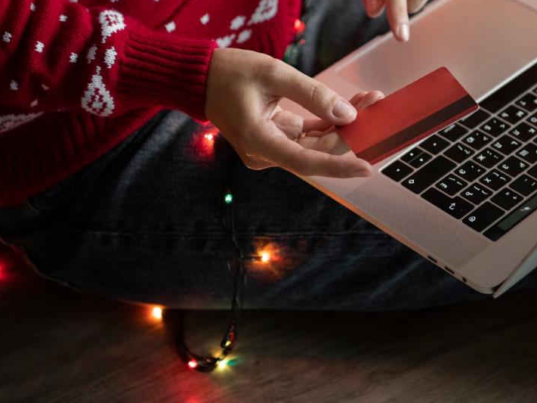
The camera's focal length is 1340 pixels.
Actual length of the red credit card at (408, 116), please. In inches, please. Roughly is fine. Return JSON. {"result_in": 3}
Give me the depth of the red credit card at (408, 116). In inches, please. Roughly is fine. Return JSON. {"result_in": 36}
